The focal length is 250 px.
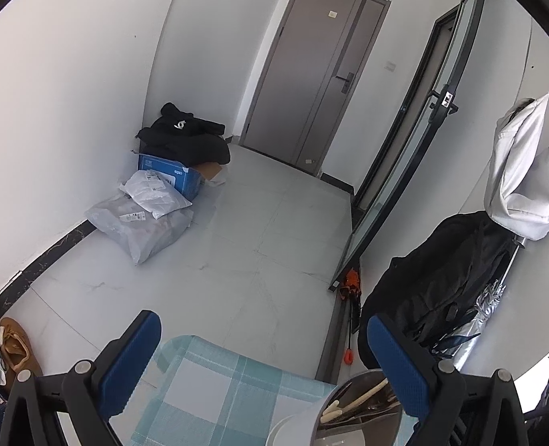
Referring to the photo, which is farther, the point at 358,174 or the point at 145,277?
the point at 358,174

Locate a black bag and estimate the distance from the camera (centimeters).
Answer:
[439,285], 38.0 centimeters

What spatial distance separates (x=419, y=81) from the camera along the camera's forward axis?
1.486 metres

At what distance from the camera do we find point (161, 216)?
0.968 m

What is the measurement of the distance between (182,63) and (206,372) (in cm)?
138.3

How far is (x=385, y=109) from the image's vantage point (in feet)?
6.321

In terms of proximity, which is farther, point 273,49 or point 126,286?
point 273,49

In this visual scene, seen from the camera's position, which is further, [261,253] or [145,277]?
[261,253]

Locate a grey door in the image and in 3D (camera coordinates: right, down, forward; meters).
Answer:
[315,74], at (0.385, -1.375, 1.953)

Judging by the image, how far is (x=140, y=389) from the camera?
0.511 metres

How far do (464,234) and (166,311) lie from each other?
2.976ft

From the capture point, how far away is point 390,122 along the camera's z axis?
1.968m

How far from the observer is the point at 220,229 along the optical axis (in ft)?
4.077

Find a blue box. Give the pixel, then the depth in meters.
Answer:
(175, 178), 1.112 meters

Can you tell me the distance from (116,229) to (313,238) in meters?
1.080

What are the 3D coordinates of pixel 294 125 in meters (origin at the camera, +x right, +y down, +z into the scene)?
(0.194, -0.941, 2.250)

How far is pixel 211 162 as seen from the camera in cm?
125.9

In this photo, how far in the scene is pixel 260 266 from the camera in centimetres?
112.6

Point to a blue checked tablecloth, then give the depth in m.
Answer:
(203, 405), 0.243 m

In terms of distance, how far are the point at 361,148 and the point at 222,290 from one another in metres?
1.889

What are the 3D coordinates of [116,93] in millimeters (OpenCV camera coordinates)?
(-605, -533, 729)
